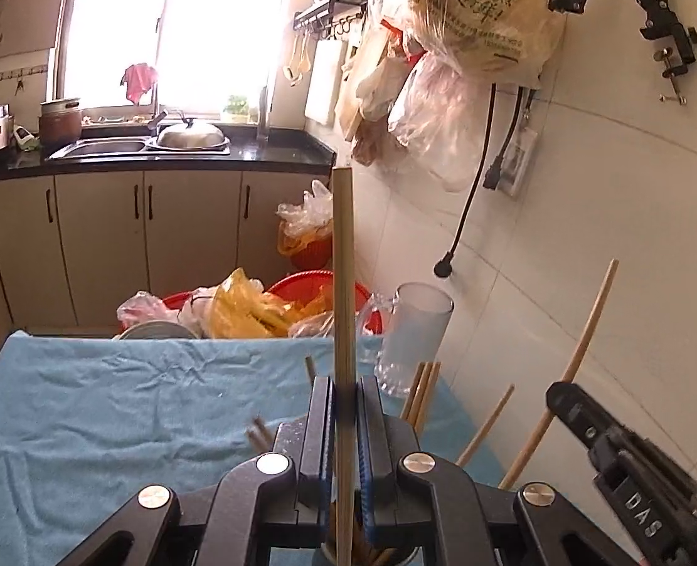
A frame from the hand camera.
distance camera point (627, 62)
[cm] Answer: 34.3
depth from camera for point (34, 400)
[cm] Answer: 36.6
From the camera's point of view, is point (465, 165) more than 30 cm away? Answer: yes
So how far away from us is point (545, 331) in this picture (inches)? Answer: 20.8
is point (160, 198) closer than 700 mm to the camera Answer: no
